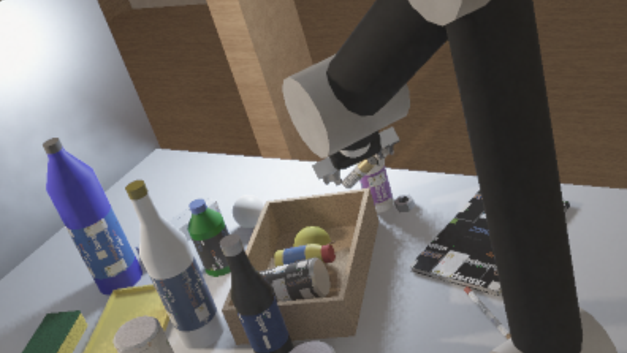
1. From where this photo was taken, how far away is the spot at (94, 330) in feet? Tell me briefly.
4.8 feet or so.
2. Work out how far the spot at (467, 228) is from the camera's viewpoint. In feet, please. Tell me briefly.
Approximately 4.6 feet.
3. Please tell me the depth of the spot at (144, 217) as seen from the camera. In feet, please. Tell me briefly.
Looks like 4.1 feet.
4. Compute the depth of the spot at (569, 318) in camera coordinates. In feet, please. Tell me briefly.
2.8 feet, roughly.
5. What is the distance between the camera and the spot at (556, 208) in feet? Tell me briefly.
2.6 feet from the camera.
6. Give the depth of the spot at (357, 236) relative to the camera. In feet, please. Tell me briefly.
Its depth is about 4.5 feet.
7. How distant is the spot at (421, 27) from the spot at (357, 236) in feet? Tell me briefly.
The distance is about 2.2 feet.
8. Checking: how far is the spot at (421, 27) from my camera right now in feet? Tell me briefly.
Its depth is about 2.4 feet.
